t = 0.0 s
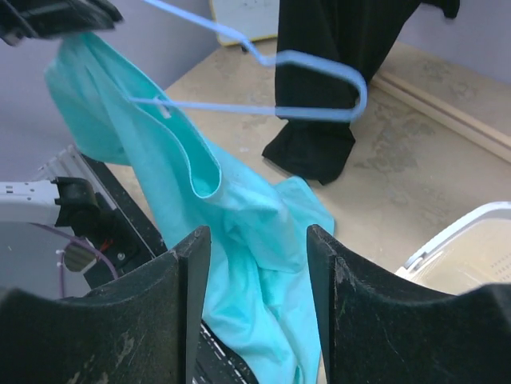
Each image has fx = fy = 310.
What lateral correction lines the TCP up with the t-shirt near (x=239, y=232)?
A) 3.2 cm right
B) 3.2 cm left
B
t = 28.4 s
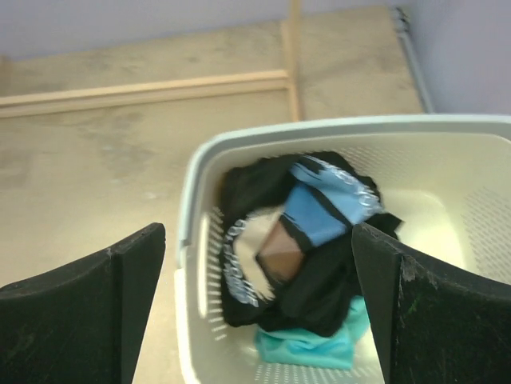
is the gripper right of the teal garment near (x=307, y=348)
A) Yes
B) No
B
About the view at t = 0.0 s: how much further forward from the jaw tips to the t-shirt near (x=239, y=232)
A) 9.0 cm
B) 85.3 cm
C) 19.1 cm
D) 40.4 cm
C
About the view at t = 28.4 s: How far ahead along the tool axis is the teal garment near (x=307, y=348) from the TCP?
0.9 cm
